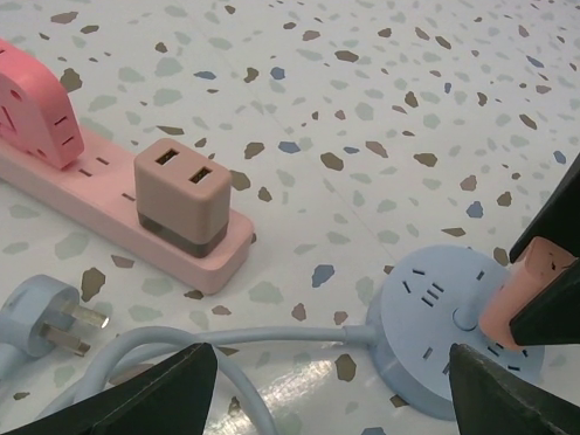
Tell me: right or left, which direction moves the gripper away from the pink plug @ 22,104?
right

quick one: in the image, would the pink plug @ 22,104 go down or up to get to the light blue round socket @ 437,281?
down

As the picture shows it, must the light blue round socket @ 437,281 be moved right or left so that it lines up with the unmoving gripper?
left

